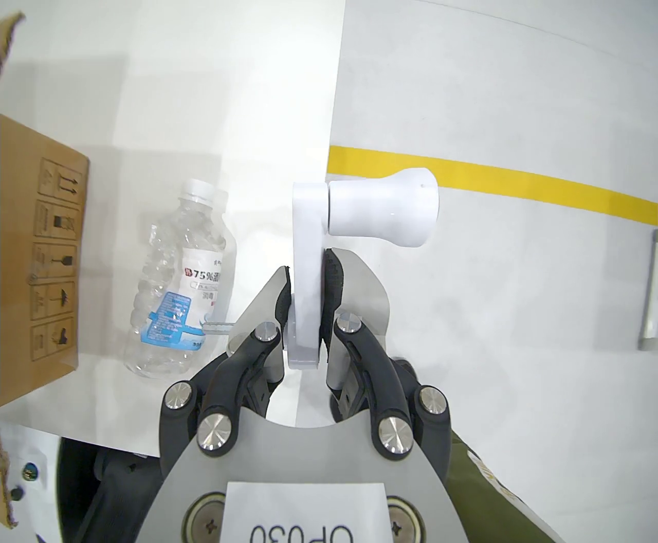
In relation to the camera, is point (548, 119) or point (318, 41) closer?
point (318, 41)

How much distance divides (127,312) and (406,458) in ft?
0.997

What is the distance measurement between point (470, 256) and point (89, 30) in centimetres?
109.5

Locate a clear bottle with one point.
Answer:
(180, 289)

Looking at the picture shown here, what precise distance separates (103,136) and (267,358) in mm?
325

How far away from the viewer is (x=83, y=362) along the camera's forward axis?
0.871 ft

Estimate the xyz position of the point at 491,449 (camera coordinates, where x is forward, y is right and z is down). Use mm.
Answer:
(898, 697, 710)

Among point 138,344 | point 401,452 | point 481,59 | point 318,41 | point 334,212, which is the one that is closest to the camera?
point 401,452

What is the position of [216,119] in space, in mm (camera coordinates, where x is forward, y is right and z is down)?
(256, -104, -156)

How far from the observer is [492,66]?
0.892m

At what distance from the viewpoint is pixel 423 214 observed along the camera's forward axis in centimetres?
9.9

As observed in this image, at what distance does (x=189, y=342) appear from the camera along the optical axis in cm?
21.4

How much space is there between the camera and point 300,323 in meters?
0.113

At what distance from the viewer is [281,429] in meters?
0.062

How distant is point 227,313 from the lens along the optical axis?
0.860 ft

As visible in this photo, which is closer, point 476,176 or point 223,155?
point 223,155

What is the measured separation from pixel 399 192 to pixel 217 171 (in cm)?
22.2

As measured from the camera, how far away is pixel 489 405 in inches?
35.37
